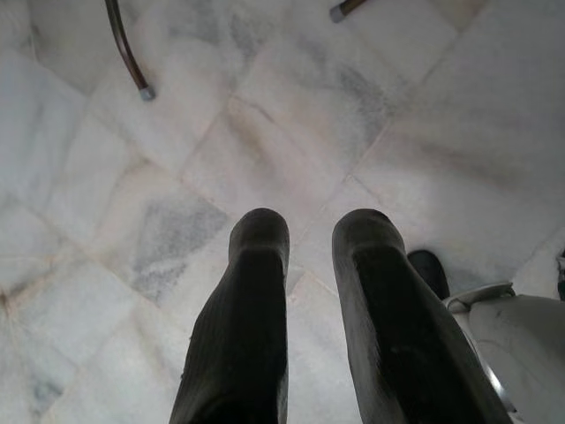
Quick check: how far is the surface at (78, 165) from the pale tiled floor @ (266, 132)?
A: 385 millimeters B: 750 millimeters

A: 385 millimeters

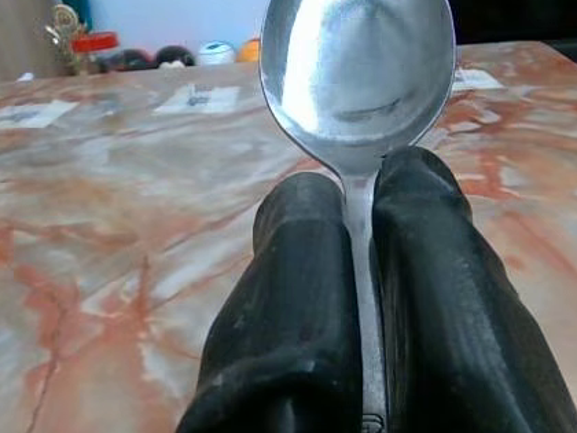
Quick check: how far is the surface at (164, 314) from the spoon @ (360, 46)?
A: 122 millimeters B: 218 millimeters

B: 218 millimeters

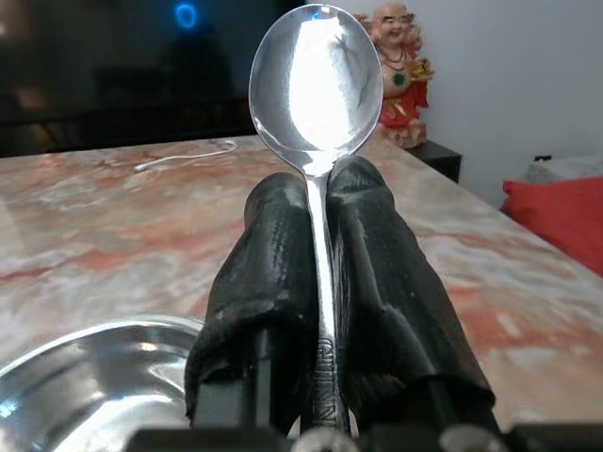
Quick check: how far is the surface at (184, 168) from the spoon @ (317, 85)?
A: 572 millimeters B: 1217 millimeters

A: 572 millimeters

